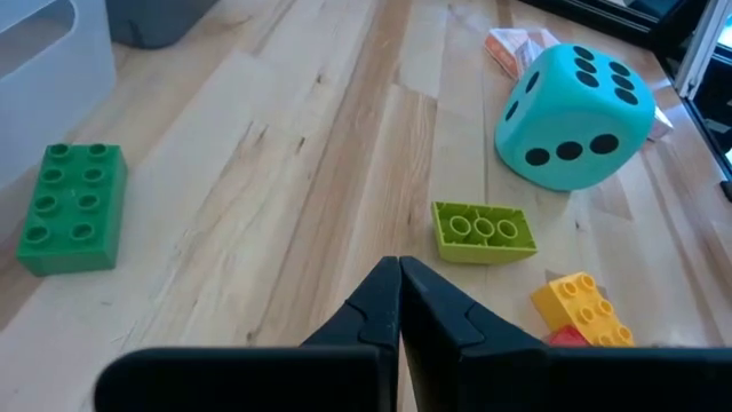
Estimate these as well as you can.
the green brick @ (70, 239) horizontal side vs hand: left
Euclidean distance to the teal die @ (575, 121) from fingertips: 202 millimetres
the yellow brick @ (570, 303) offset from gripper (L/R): 105 millimetres right
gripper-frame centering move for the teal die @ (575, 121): 128 millimetres right, then 26 millimetres up
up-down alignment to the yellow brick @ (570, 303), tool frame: 68 millimetres down
